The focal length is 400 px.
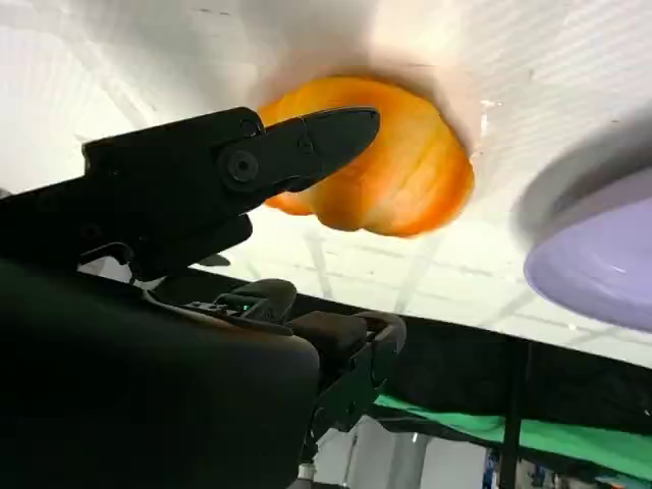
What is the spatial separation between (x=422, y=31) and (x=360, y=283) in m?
0.311

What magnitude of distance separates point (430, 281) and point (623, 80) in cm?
24.3

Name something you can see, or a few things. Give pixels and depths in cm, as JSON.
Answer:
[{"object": "roll", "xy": [397, 173], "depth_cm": 14.8}]

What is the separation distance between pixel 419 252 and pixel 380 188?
0.160 m

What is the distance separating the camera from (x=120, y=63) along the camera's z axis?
0.180 meters

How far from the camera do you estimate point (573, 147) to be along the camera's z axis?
6.14 inches

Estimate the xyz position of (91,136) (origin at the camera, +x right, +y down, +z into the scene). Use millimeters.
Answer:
(-151, -72, 254)

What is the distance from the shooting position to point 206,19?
0.144 m

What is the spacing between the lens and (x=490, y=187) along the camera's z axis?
0.197 meters

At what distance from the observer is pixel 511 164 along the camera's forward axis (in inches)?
6.91

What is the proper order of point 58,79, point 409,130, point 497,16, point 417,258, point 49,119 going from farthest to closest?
1. point 417,258
2. point 49,119
3. point 58,79
4. point 409,130
5. point 497,16

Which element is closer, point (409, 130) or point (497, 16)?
point (497, 16)

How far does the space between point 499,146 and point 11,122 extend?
0.305m

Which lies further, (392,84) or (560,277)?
(560,277)

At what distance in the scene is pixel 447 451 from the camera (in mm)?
1513

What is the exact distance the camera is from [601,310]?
0.247 metres

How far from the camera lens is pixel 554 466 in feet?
3.504

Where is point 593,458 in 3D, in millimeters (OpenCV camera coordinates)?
(485, 384, 718)
